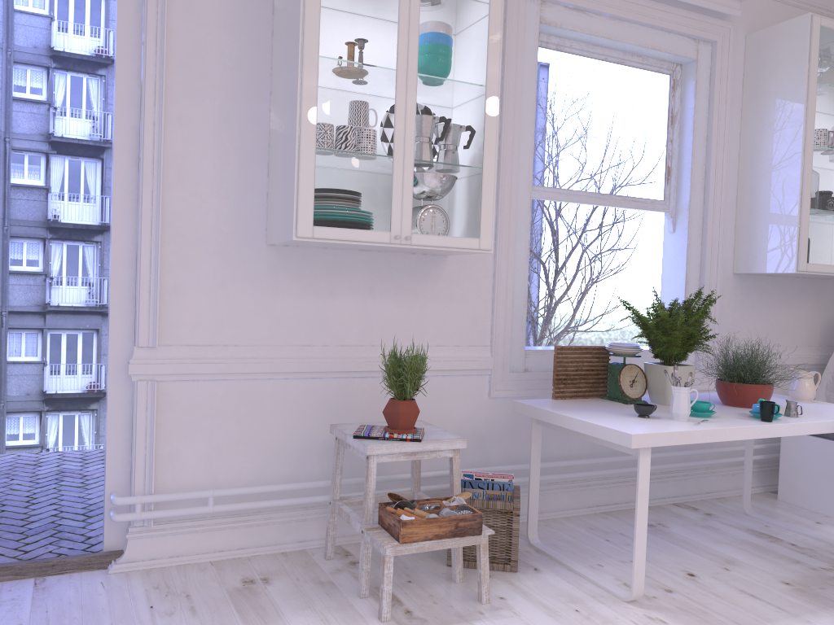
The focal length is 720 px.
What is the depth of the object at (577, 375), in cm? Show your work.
Endpoints: (552, 372), (608, 372)
Actual size ≈ 24.9 cm
Size in pixels = 608 - 552 = 56 px
Depth = focal length · actual size / size in pixels = 720 · 24.9 / 56 = 320.1 cm
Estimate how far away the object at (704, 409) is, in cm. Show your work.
Endpoints: (690, 413), (715, 412)
Actual size ≈ 10.0 cm
Size in pixels = √((715 - 690)² + (413 - 412)²) = 25 px
Depth = focal length · actual size / size in pixels = 720 · 10.0 / 25 = 288.0 cm
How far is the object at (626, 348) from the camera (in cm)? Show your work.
Endpoints: (606, 347), (642, 350)
Actual size ≈ 16.3 cm
Size in pixels = √((642 - 606)² + (350 - 347)²) = 36 px
Depth = focal length · actual size / size in pixels = 720 · 16.3 / 36 = 326.0 cm
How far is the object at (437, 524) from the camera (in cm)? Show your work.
Endpoints: (379, 524), (482, 514)
Actual size ≈ 35.9 cm
Size in pixels = √((482 - 379)² + (524 - 514)²) = 103 px
Depth = focal length · actual size / size in pixels = 720 · 35.9 / 103 = 251.0 cm
